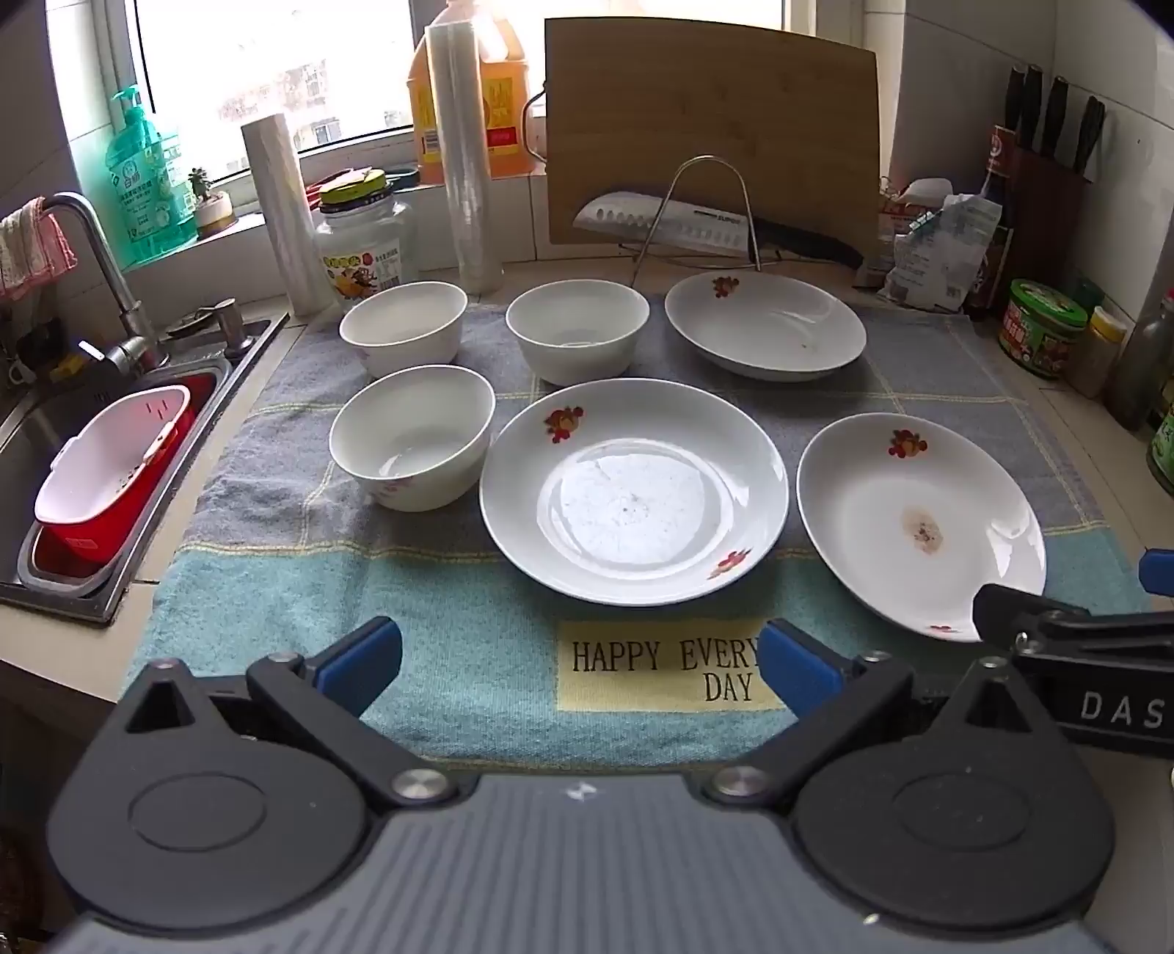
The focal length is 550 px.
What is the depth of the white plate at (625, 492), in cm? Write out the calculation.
True size ≈ 18.0 cm
Edges: (480, 492), (788, 492)
Size in pixels = 788 − 480 = 308 px
Distance = focal length × true size / size in pixels = 550 × 18.0 / 308 = 32.1 cm
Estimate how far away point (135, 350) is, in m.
0.493
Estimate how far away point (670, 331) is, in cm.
48.1
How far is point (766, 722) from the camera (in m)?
0.244
